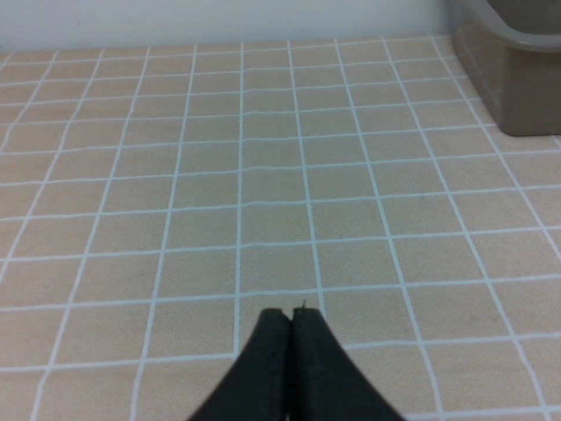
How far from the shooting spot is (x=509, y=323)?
0.259m

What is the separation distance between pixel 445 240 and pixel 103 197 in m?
0.214

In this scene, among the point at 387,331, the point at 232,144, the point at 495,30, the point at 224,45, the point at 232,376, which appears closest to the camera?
the point at 232,376

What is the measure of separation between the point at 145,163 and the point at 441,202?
0.199m

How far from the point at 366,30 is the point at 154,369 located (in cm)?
40.7

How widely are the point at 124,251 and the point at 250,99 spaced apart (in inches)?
7.06

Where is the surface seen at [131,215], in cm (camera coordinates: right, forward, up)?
(-9.3, 32.8, -0.3)

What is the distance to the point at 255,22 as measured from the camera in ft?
1.724

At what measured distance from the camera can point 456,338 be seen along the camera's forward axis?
253 millimetres

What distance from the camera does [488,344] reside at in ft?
0.822

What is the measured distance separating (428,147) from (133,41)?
30.8 cm

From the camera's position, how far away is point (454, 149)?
1.224ft

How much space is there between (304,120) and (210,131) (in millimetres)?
71

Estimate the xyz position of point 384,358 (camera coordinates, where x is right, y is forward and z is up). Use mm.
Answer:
(49, 246, -69)

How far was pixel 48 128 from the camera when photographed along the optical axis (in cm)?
40.1

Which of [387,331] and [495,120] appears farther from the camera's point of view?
[495,120]

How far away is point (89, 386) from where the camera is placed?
240mm

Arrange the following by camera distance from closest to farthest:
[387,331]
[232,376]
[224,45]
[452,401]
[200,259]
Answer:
[232,376] → [452,401] → [387,331] → [200,259] → [224,45]

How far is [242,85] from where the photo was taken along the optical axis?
44.5 cm

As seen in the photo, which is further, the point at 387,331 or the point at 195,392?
the point at 387,331

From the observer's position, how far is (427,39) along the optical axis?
1.669 ft

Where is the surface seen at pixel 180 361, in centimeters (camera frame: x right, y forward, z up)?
(-4.7, 24.8, -7.1)

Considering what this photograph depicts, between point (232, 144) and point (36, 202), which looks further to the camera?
point (232, 144)
